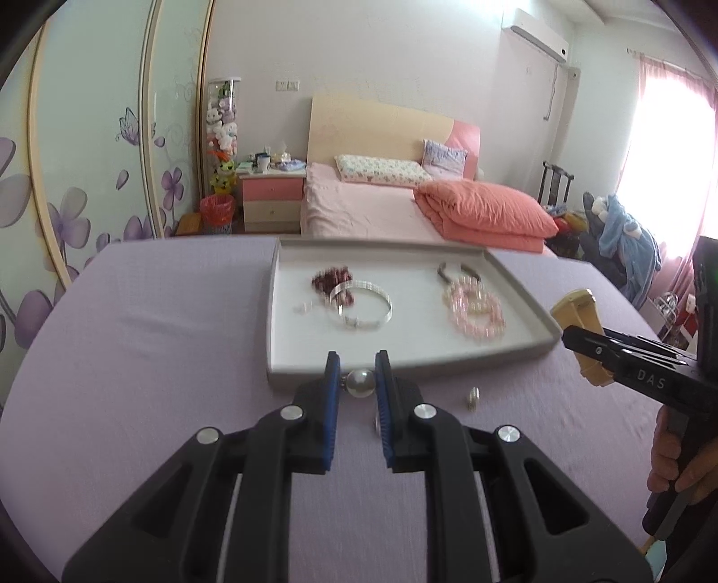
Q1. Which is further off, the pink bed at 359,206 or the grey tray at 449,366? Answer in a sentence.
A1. Of the two, the pink bed at 359,206 and the grey tray at 449,366, the farther is the pink bed.

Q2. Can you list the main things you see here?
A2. There is a table with a tray of bracelets, two grippers, a bed with pillows and a quilt, a nightstand, a wardrobe and an air conditioner.

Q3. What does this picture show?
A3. A black gripper with blue tips reaches over a table holding a tray of jewelry in a bedroom, while a hand holds another gripper on the right.

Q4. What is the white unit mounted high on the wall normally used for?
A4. Cooling or heating the room

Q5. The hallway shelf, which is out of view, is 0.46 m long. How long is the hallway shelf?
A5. 0.46 m

